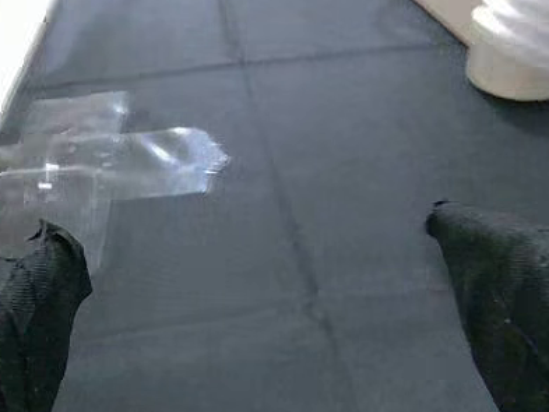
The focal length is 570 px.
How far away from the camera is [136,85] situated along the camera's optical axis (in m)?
0.35

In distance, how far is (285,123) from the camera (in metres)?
0.31

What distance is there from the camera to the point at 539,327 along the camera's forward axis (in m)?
0.08

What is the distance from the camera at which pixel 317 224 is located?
0.806 ft

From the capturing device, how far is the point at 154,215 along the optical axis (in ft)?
0.82

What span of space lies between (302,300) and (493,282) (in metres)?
0.13

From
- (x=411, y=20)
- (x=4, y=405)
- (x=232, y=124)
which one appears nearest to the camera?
(x=4, y=405)

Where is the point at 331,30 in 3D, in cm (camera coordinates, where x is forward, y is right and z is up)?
(40.2, 4.1, 12.5)

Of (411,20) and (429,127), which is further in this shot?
(411,20)

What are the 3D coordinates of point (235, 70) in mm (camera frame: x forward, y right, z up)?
(360, -25, 87)

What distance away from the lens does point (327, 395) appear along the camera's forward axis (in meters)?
0.18

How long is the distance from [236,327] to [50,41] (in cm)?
30.2

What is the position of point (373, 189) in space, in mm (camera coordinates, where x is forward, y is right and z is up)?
(264, 45, 8)

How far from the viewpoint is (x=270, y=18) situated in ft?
1.38

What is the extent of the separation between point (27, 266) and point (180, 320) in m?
0.13

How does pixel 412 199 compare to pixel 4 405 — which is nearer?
pixel 4 405

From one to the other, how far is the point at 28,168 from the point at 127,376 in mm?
140

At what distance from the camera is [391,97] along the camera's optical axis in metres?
0.33

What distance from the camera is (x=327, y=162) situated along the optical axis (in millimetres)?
280

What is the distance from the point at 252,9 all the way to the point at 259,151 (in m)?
0.20

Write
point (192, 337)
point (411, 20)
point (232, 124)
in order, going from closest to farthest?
point (192, 337), point (232, 124), point (411, 20)

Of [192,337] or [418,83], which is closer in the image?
[192,337]

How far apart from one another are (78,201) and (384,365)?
0.15 meters
